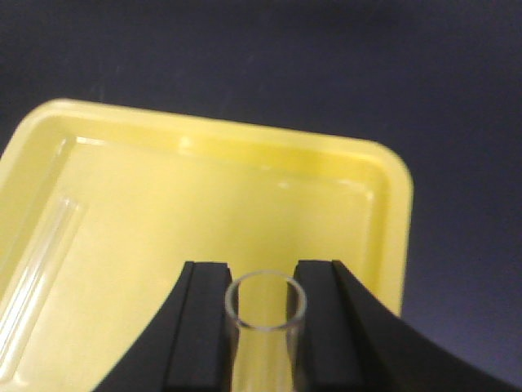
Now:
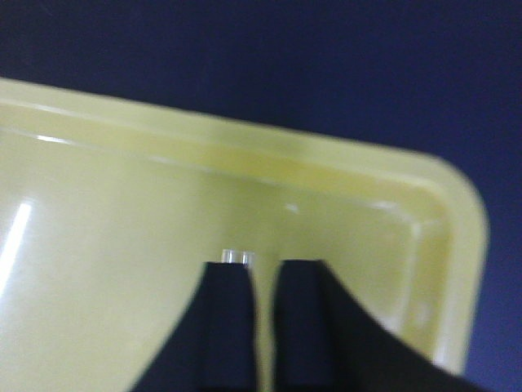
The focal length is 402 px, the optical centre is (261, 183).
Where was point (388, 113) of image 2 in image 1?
[351, 123]
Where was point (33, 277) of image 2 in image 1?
[92, 241]
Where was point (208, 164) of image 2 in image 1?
[223, 157]
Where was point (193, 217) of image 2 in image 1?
[212, 196]
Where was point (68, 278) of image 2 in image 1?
[118, 241]
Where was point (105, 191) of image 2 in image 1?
[149, 180]
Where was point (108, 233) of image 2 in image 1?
[149, 209]
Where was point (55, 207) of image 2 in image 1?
[111, 192]
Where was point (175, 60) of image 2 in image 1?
[202, 93]
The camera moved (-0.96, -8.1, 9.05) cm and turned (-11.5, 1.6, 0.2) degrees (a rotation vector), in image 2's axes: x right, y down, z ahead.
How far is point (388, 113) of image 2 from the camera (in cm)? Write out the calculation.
Match in image 1: (351, 123)
Lens distortion: small
Without the rotation = (351, 123) rotated by (11.5, -1.6, -0.2) degrees = (343, 37)
Parallax in y = 37 - 113 = -76 px
Pixels from centre = 37 - 183 = -146 px
Depth = (focal length * move down - pixels from centre * move ahead) / parallax = (402 * (-8.1) - (-146) * 9.05) / (-76) = (-3256.2 - (-1321.3)) / (-76) = -1934.9 / (-76) = 25.5 cm
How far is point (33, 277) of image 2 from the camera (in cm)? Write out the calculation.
Match in image 1: (92, 241)
Lens distortion: small
Without the rotation = (92, 241) rotated by (11.5, -1.6, -0.2) degrees = (80, 161)
Parallax in y = 161 - 277 = -116 px
Pixels from centre = 161 - 183 = -22 px
Depth = (focal length * move down - pixels from centre * move ahead) / parallax = (402 * (-8.1) - (-22) * 9.05) / (-116) = (-3256.2 - (-199.1)) / (-116) = -3057.1 / (-116) = 26.4 cm
